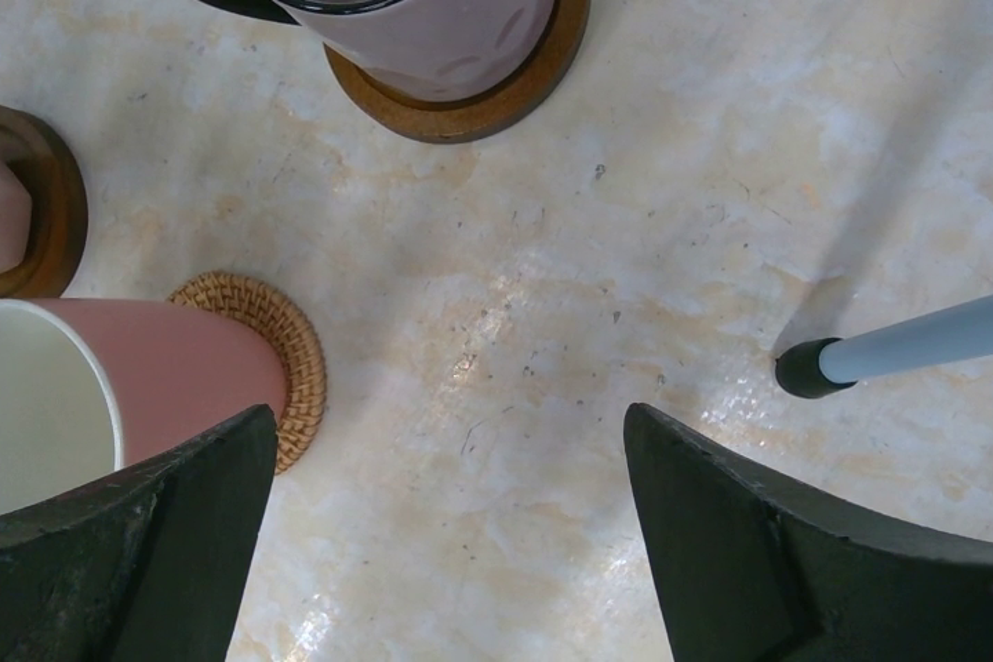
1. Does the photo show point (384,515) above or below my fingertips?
below
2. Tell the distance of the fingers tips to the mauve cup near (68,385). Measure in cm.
15.7
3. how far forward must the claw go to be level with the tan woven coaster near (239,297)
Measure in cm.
10.9
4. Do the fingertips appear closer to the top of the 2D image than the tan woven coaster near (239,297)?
no
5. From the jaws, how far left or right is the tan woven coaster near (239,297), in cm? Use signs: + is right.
-9.9
